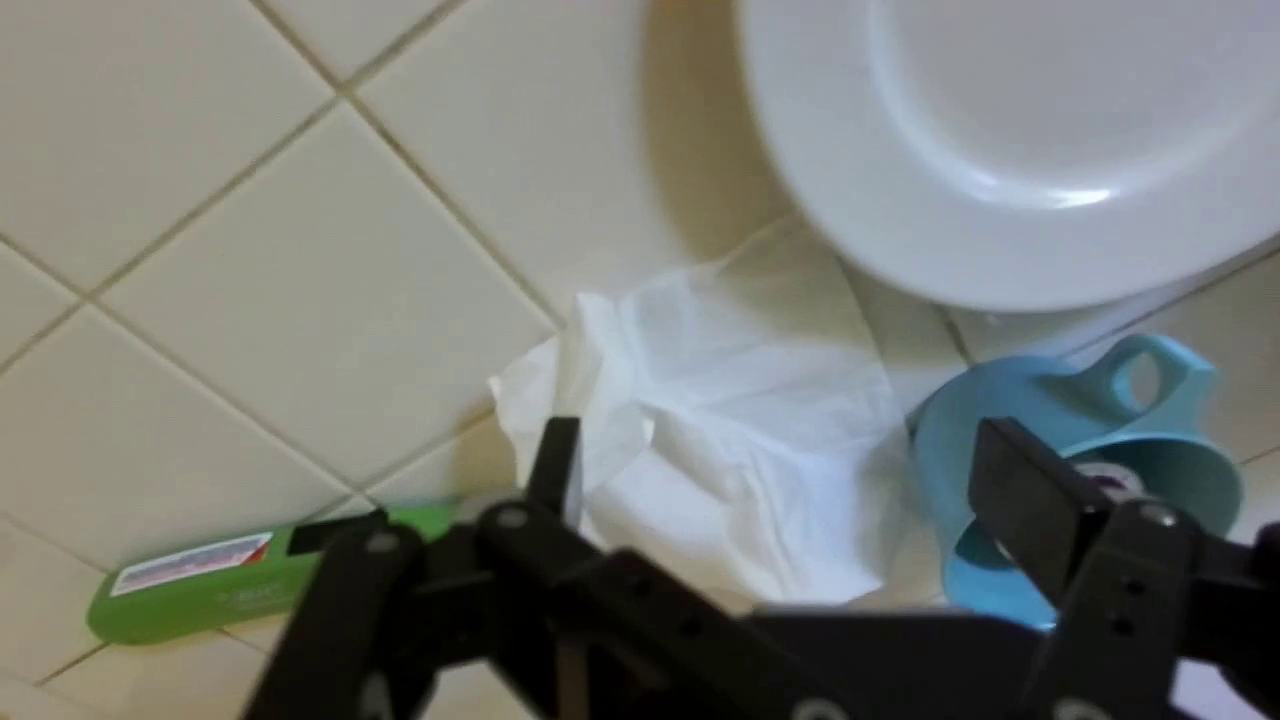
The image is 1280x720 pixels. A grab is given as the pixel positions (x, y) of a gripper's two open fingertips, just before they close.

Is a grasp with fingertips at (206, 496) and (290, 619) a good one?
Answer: Yes

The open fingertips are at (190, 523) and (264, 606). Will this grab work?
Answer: Yes

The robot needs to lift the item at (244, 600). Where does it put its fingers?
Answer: [[165, 505], [264, 624]]

